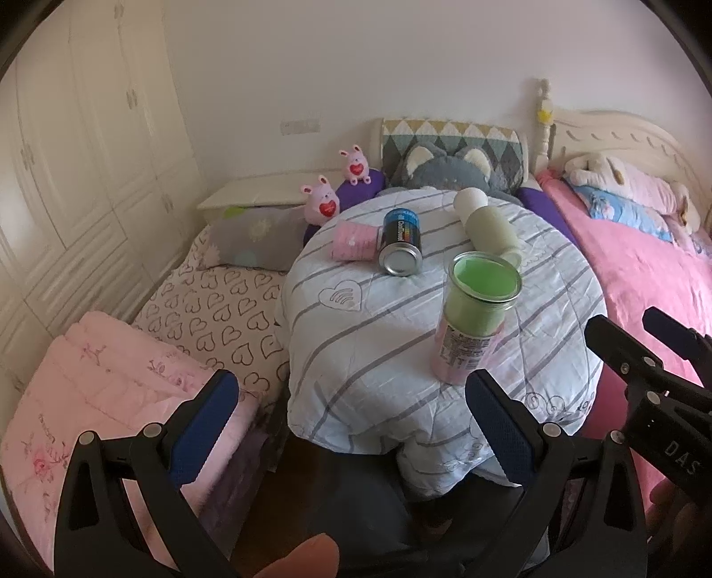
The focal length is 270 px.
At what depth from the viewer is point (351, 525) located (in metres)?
0.293

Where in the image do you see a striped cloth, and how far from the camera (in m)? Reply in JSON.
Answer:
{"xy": [392, 338], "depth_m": 0.330}

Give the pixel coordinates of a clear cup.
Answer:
(471, 315)

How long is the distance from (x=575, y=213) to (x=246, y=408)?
51.47 inches

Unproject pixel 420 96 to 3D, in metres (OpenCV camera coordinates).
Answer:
(0.319, -0.941, 1.076)

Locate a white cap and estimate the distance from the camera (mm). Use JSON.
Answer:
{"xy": [470, 201], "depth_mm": 459}

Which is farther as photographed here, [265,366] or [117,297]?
[117,297]

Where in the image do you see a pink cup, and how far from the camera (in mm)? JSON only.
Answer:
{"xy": [354, 239], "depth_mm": 417}

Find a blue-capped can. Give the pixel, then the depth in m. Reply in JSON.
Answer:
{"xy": [400, 244], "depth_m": 0.379}

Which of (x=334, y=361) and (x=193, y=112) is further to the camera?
(x=193, y=112)

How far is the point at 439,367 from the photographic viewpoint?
0.906ft

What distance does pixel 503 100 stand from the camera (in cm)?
94.3

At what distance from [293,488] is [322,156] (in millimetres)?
1638

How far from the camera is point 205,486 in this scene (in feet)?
1.329

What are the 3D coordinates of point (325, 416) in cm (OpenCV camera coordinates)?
(-4.1, 17.7, 35.2)

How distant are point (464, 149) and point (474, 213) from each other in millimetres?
783

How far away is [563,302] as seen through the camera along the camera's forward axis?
333mm

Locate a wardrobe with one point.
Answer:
(80,155)

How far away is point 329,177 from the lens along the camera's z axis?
1.419m

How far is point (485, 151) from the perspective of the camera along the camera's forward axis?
1.000 metres

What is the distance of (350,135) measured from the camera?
52.57 inches

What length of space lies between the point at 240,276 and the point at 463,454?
1126 mm

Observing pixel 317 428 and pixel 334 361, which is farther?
pixel 317 428
